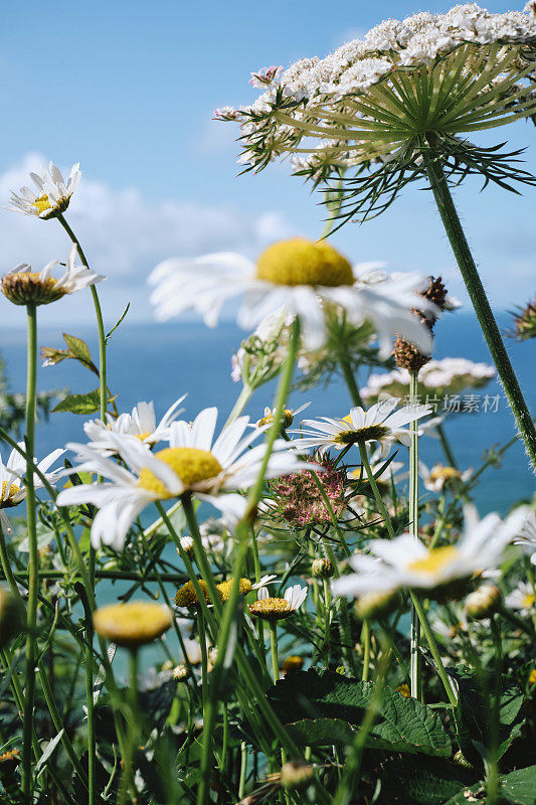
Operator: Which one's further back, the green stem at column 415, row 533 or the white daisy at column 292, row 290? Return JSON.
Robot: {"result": "green stem"}
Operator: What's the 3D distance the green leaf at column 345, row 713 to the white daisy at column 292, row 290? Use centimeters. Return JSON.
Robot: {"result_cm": 11.9}
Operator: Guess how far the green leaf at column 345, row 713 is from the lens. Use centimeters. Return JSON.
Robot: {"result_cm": 21.9}
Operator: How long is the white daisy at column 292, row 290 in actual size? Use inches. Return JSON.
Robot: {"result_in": 2.2}
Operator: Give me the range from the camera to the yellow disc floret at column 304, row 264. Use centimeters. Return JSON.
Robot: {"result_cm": 16.4}
